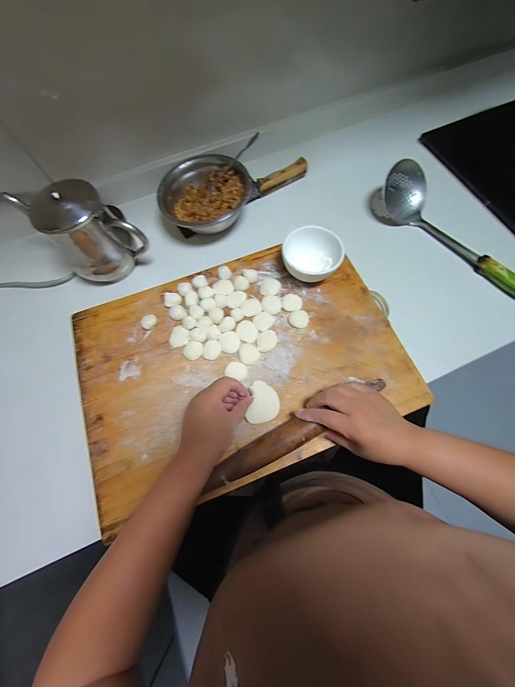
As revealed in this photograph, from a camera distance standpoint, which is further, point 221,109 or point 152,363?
point 221,109

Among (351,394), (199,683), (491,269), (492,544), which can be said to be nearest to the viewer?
(199,683)

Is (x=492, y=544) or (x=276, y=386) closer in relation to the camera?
(x=492, y=544)

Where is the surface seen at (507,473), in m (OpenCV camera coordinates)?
(0.281, 0.146, 0.292)

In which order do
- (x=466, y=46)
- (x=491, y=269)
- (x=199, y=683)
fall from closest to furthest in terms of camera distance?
(x=199, y=683)
(x=491, y=269)
(x=466, y=46)

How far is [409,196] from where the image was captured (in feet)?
1.74

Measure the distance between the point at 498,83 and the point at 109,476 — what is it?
42.17 inches

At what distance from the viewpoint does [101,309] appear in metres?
0.45

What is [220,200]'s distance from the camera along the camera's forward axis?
491 mm

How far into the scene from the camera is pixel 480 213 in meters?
0.54

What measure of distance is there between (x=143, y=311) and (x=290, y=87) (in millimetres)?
772

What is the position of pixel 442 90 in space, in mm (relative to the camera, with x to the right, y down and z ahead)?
(437, -598, 614)

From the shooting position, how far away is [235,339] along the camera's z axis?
421 mm

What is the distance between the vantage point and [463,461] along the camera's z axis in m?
0.31

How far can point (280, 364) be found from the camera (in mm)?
411

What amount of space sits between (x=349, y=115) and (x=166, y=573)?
3.120 feet

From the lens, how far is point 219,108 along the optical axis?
2.579 feet

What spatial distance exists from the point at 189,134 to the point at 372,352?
88.5 cm

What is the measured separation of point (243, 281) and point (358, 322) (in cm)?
20.5

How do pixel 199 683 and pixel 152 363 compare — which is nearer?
pixel 199 683

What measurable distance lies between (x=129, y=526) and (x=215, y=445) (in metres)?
0.12

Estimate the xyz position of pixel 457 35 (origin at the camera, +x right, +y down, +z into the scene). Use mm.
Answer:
(432, -665, 561)

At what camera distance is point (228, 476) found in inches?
13.03
